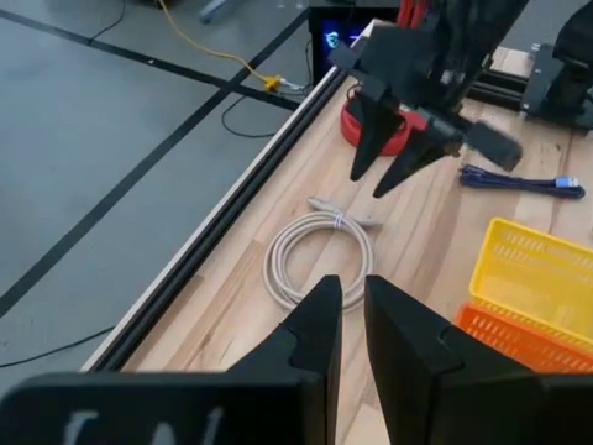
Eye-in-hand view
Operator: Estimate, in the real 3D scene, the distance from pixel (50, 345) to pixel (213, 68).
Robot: 5.6 feet
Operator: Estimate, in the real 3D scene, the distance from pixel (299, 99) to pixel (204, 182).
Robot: 2.4 feet
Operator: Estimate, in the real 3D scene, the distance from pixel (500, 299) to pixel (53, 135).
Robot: 7.5 feet
